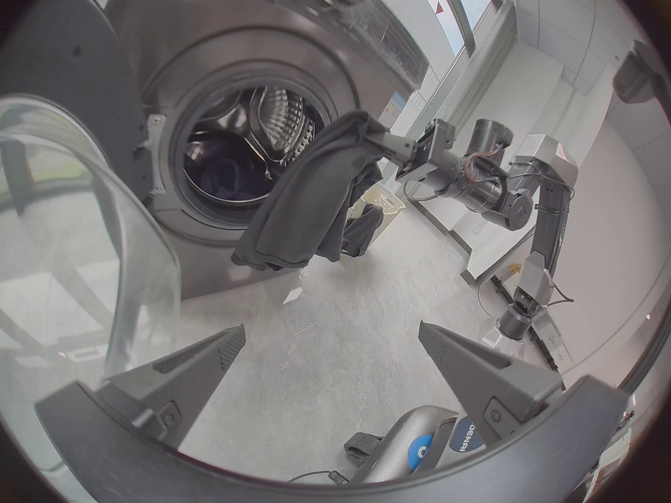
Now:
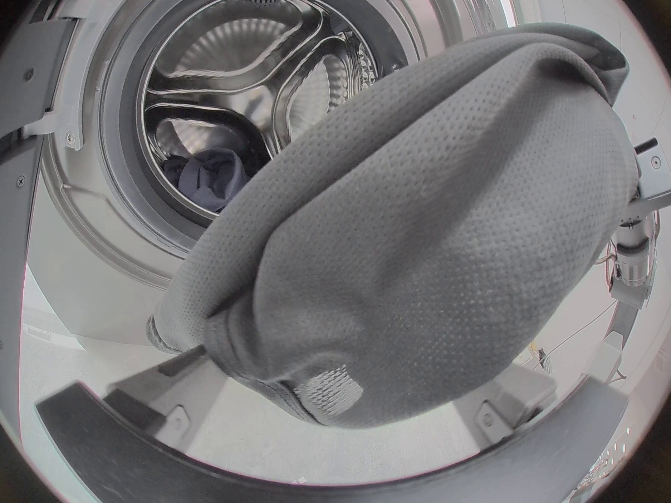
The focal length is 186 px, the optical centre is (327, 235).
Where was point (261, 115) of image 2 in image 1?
[241, 122]
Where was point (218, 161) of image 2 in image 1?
[222, 167]
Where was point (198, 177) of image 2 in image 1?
[211, 179]
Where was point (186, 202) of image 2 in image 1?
[215, 199]
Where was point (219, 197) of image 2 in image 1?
[231, 190]
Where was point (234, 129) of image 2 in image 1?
[224, 139]
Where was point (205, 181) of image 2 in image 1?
[216, 180]
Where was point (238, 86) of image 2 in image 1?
[219, 111]
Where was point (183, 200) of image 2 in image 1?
[213, 198]
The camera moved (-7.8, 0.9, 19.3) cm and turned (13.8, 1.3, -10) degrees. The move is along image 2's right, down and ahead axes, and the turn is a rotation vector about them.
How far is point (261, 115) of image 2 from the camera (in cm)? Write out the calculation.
Same point in image 1: (241, 122)
Lens distortion: too large to triangulate
Estimated depth ~ 34.1 cm
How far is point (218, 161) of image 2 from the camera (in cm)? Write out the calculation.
Same point in image 1: (222, 167)
Lens distortion: too large to triangulate
Estimated depth ~ 28.2 cm
